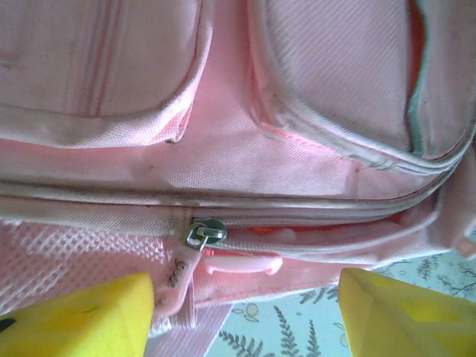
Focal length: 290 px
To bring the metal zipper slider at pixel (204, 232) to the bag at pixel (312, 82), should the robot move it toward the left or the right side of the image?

right

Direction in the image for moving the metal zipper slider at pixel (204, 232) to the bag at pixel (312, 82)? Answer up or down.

up

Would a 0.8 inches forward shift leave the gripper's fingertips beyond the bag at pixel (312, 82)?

no

